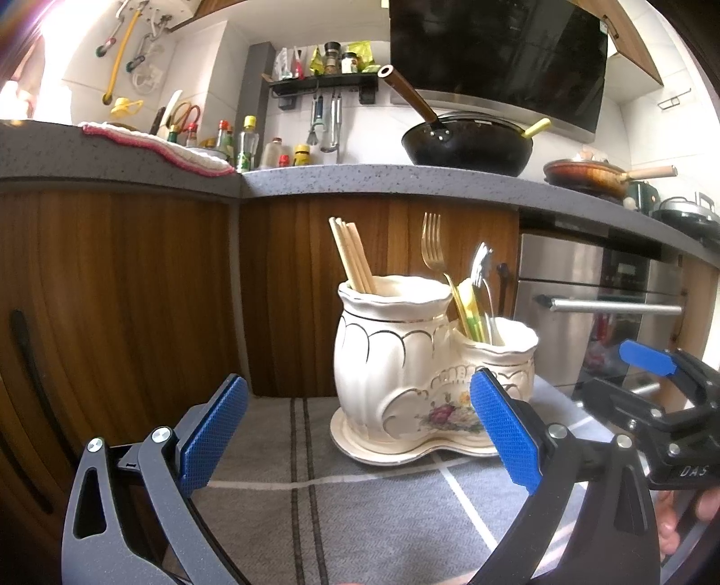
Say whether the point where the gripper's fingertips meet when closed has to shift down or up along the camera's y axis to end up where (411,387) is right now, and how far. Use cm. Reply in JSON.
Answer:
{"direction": "down", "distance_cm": 2.6}

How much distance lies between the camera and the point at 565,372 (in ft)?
1.429

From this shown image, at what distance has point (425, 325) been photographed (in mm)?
180

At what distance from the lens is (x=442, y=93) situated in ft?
2.513

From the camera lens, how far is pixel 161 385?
0.841 feet

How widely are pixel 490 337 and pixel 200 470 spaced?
24.7 cm

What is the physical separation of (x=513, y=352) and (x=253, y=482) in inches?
9.07

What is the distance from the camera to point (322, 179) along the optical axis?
375 mm

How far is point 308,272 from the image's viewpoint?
437 millimetres

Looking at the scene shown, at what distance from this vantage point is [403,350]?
17.6cm

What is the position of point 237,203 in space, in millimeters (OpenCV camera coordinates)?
(-207, -158, 415)

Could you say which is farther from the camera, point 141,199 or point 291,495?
point 141,199

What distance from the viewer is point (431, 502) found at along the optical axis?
0.553 feet

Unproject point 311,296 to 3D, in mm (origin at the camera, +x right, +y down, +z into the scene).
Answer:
(-79, -2, 446)

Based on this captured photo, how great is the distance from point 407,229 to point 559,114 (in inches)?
39.35

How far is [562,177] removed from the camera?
2.016 ft

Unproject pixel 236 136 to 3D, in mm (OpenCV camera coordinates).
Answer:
(-352, -456, 633)

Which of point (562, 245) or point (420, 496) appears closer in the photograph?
point (420, 496)

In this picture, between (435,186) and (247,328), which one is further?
(247,328)

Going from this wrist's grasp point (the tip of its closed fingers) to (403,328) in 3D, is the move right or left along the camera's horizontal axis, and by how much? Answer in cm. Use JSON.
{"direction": "right", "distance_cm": 2.8}

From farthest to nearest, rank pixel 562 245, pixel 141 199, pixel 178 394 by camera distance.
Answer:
pixel 562 245 → pixel 178 394 → pixel 141 199

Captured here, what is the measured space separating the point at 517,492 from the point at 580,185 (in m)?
0.815

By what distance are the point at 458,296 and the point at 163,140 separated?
1.109 feet

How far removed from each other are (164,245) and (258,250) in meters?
0.182

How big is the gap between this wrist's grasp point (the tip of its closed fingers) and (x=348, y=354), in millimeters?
62

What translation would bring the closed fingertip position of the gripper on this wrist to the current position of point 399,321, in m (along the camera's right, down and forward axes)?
(0.025, -0.020, 0.046)

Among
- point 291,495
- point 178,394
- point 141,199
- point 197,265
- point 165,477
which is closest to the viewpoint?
point 165,477
